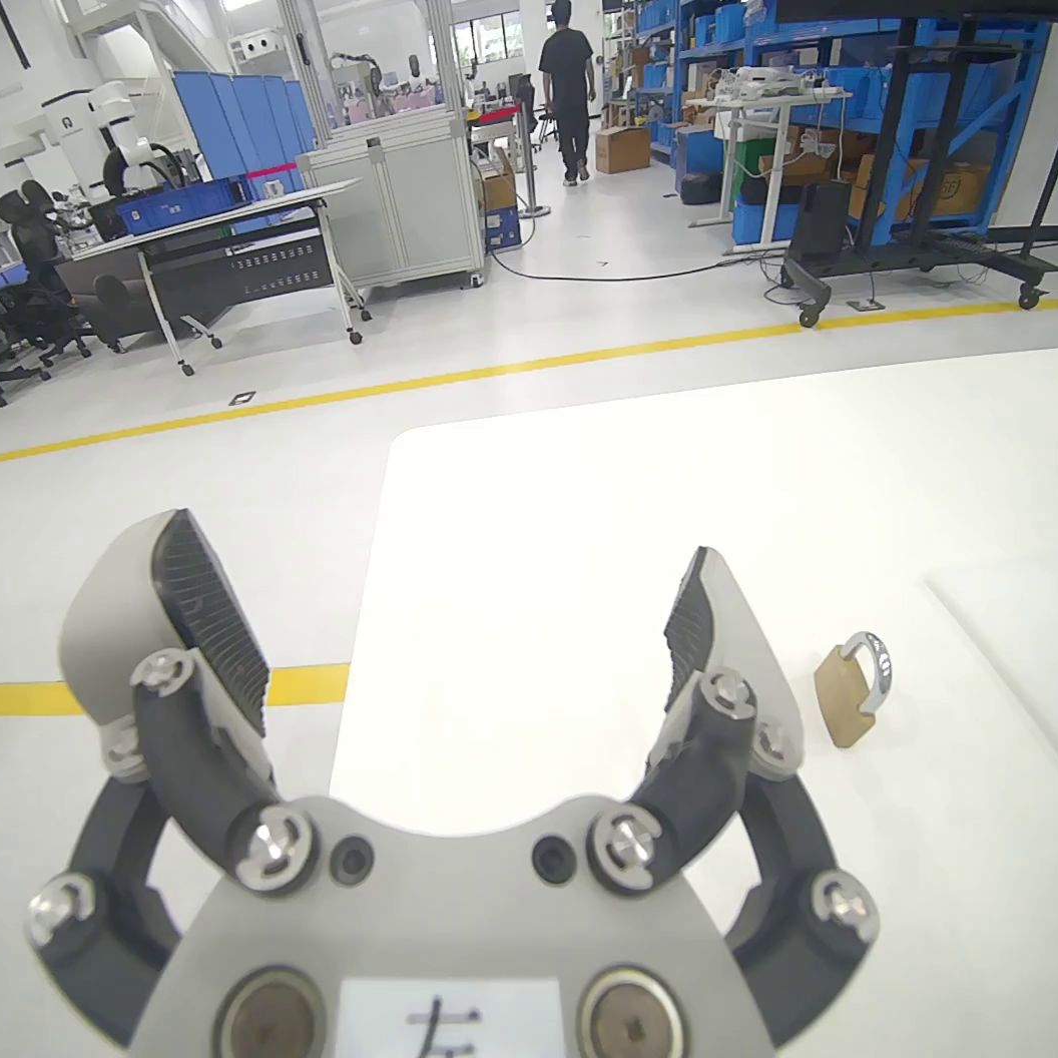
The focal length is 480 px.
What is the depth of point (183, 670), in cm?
7.9
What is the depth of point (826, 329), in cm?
192.7
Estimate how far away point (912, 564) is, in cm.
31.1
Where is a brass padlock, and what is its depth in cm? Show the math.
Location: (847, 699)
Endpoints: (843, 646), (870, 729)
Size in pixels = √((870 - 843)² + (729 - 646)²) = 87 px
Real size ≈ 4.2 cm
Distance from the camera = focal length · real size / size in pixels = 480 · 4.2 / 87 = 23.2 cm
